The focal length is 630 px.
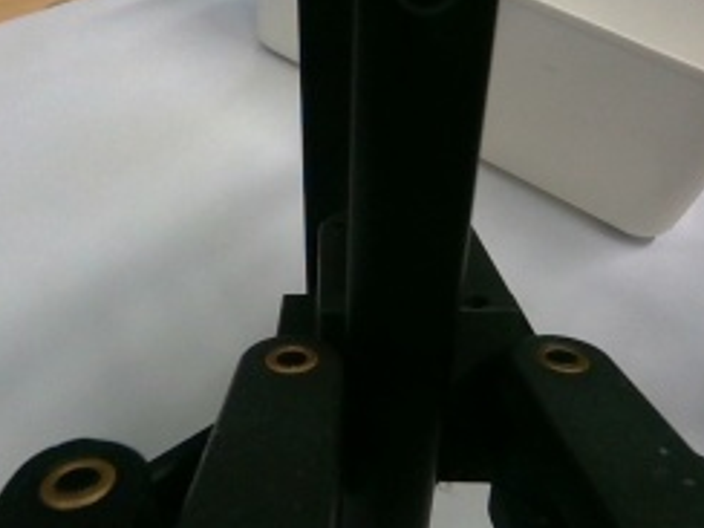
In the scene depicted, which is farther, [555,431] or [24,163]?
[24,163]

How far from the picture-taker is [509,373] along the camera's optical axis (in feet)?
0.249

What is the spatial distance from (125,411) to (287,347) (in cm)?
15.8

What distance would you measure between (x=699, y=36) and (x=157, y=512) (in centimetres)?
36.2

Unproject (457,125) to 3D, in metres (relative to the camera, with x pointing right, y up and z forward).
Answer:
(0.010, 0.013, 0.060)

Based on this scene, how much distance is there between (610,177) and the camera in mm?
305

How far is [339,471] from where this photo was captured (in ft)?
0.203

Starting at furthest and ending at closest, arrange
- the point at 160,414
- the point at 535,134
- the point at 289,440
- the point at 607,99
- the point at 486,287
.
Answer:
1. the point at 535,134
2. the point at 607,99
3. the point at 160,414
4. the point at 486,287
5. the point at 289,440

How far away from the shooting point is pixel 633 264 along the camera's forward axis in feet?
1.023

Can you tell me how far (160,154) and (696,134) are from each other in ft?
0.809

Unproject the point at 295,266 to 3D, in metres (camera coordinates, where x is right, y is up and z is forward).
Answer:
(-0.025, -0.001, 0.273)

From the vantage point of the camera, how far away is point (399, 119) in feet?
0.198

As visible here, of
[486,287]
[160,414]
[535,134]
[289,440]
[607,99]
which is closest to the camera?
[289,440]

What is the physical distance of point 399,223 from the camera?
0.217 feet

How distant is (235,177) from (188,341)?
9.9cm

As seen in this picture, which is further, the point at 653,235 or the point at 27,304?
the point at 653,235

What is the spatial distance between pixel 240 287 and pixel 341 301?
0.589 feet

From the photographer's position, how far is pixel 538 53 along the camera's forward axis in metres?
0.288

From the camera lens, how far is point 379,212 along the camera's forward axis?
66 mm

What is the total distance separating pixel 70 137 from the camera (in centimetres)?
30.5

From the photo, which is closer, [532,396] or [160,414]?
[532,396]

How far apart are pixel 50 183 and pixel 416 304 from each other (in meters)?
0.259

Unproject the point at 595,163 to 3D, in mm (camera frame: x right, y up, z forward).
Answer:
(118, 49, 305)
